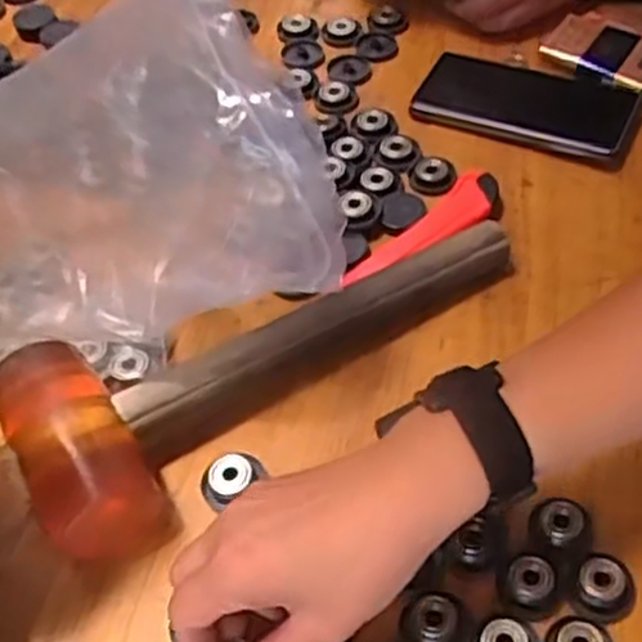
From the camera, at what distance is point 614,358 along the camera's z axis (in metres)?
0.373

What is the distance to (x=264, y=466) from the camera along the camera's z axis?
0.503m

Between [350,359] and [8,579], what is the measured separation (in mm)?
211

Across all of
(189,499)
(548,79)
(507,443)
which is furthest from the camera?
(548,79)

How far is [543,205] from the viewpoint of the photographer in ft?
2.001

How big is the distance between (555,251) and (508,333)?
0.079 m

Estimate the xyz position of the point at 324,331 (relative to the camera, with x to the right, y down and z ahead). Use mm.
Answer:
(4, 5, 526)

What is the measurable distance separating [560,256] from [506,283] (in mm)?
45

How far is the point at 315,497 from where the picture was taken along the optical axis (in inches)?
14.97

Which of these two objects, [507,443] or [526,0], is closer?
[507,443]

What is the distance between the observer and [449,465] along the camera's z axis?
0.370 metres

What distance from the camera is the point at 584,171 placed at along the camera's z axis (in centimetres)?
62.4

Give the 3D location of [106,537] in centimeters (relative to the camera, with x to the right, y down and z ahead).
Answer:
(-9.9, 10.2, 45.8)

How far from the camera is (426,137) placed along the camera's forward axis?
67.3 cm

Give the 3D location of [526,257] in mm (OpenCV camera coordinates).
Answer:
(134, -41, 582)

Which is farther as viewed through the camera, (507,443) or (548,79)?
(548,79)

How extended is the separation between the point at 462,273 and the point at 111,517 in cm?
23.9

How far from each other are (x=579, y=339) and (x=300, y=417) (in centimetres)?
19.0

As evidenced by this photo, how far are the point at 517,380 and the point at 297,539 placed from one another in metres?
0.112

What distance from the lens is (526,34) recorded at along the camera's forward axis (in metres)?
0.747

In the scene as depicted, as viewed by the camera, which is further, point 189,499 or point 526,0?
point 526,0

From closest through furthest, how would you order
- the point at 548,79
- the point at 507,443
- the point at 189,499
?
the point at 507,443 < the point at 189,499 < the point at 548,79

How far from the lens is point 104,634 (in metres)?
0.461
